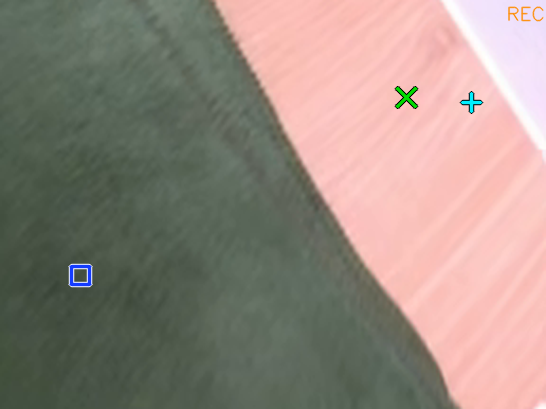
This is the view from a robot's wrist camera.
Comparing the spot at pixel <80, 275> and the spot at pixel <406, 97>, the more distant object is the spot at pixel <406, 97>.
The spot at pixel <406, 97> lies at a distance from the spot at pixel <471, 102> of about 26 millimeters.
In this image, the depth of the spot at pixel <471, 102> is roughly 244 millimeters.
